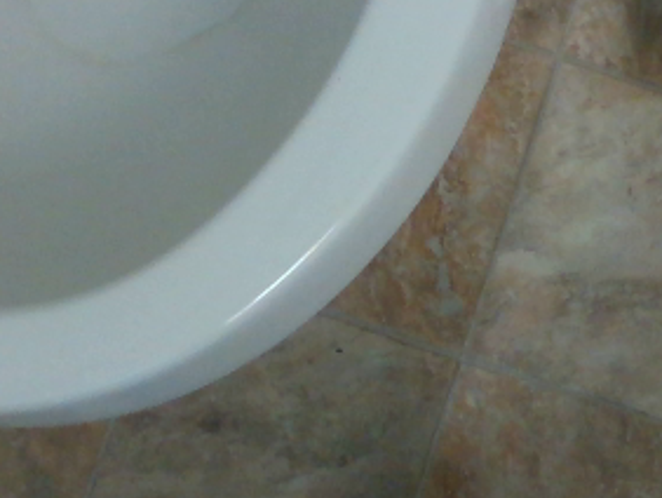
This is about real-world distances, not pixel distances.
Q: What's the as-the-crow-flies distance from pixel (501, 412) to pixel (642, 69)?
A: They're about 0.228 meters apart.
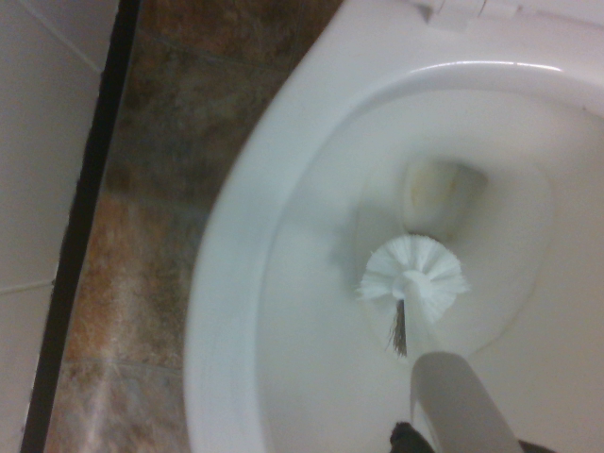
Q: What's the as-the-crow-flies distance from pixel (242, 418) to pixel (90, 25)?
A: They're about 0.483 meters apart.
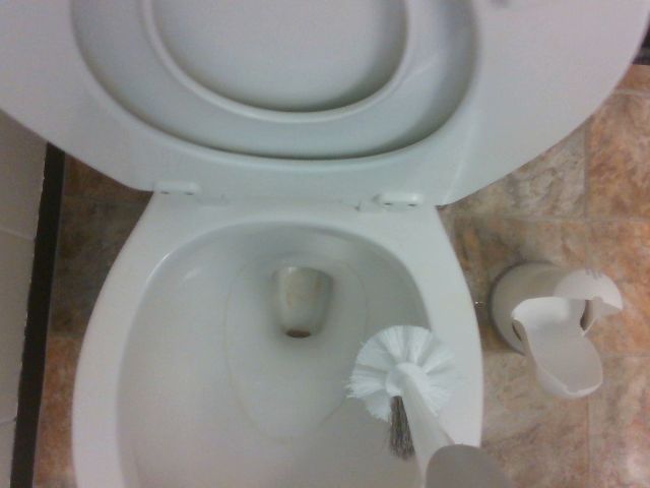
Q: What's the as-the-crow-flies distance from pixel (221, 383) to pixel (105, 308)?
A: They're about 0.191 meters apart.
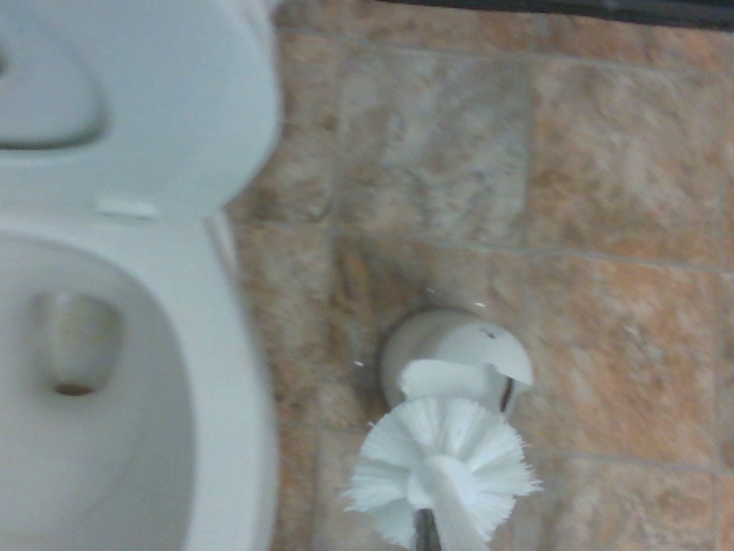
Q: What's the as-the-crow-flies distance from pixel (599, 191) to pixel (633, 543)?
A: They're about 0.349 meters apart.
